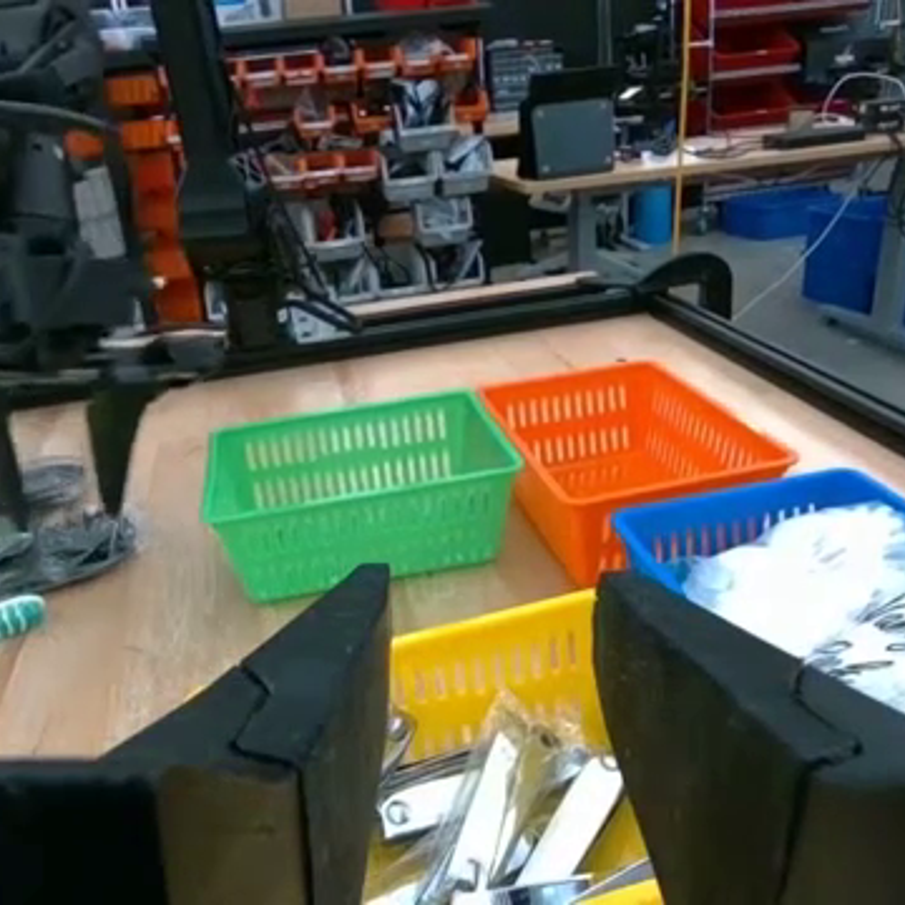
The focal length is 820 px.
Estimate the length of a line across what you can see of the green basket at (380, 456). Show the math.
Real span ≈ 14.7 cm
Edges: (206, 522), (518, 466)
Span in the image = √((518 − 206)² + (522 − 466)²) = 317 px
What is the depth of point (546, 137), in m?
2.345
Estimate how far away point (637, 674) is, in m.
0.089
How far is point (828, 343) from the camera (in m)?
3.388
